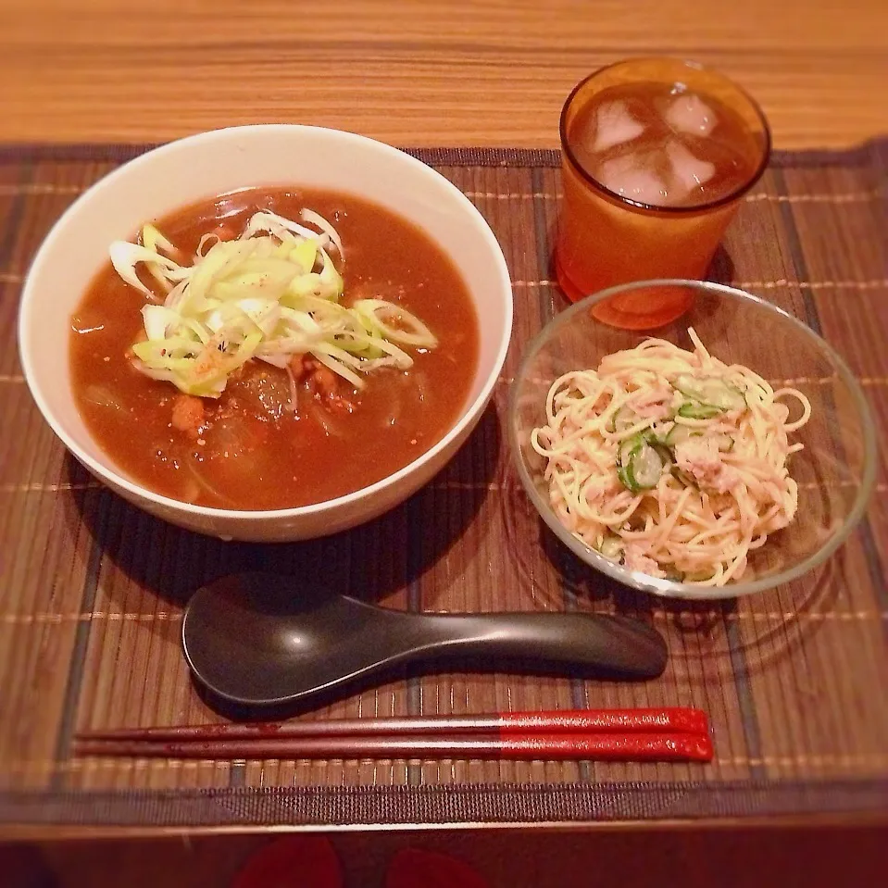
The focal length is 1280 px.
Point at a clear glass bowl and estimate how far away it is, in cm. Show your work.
Pixel: (730, 342)
Edges: (527, 350), (871, 481)
Apparent size = √((871 − 527)² + (481 − 350)²) = 368 px
Real size ≈ 14.3 cm
Depth = focal length × real size / apparent size = 1280 × 14.3 / 368 = 49.7 cm
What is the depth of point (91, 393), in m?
0.468
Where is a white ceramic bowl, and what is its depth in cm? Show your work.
Pixel: (218, 177)
Edges: (18, 318), (504, 262)
Apparent size = √((504 − 18)² + (318 − 262)²) = 489 px
Real size ≈ 18.5 cm
Depth = focal length × real size / apparent size = 1280 × 18.5 / 489 = 48.4 cm
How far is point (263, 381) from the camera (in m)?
0.474
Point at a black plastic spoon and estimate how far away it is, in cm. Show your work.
Pixel: (374, 640)
Edges: (181, 632), (663, 644)
Apparent size = √((663 − 181)² + (644 − 632)²) = 482 px
Real size ≈ 16.9 cm
Depth = focal length × real size / apparent size = 1280 × 16.9 / 482 = 44.9 cm
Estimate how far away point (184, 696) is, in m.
0.447
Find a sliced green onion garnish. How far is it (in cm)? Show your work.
Pixel: (259, 307)
Edges: (115, 268), (431, 332)
Apparent size = √((431 − 115)² + (332 − 268)²) = 322 px
Real size ≈ 12.0 cm
Depth = focal length × real size / apparent size = 1280 × 12.0 / 322 = 47.7 cm
